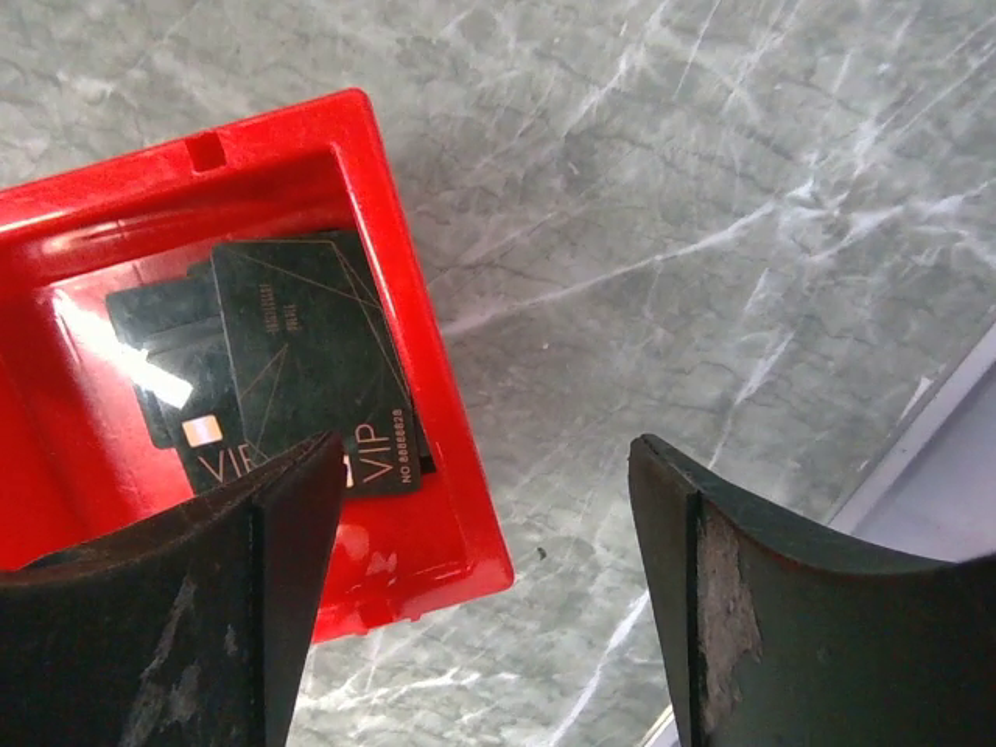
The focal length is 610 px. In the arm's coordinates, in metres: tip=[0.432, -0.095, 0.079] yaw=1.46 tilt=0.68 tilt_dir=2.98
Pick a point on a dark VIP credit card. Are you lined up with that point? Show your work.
Dark VIP credit card: at (316, 366)
Where the gripper would land if lowered straight down: (492, 376)
Error right in the picture ~ -0.055 m
Error up in the picture ~ 0.009 m
Picture right, in the arm's axes = (cos(yaw), sin(yaw)) = (cos(1.46), sin(1.46)) = (0.111, 0.994)
Picture up, in the arm's axes = (-sin(yaw), cos(yaw)) = (-0.994, 0.111)
Move = error right * picture right + error up * picture up = -0.055 * (0.111, 0.994) + 0.009 * (-0.994, 0.111) = (-0.015, -0.054) m
Target = tip + move = (0.432, -0.095) + (-0.015, -0.054) = (0.417, -0.149) m
Distance to move = sqrt((-0.015)**2 + (-0.054)**2) = 0.056 m
Lined up (within 0.02 m)? 0.056 >= 0.02, so no
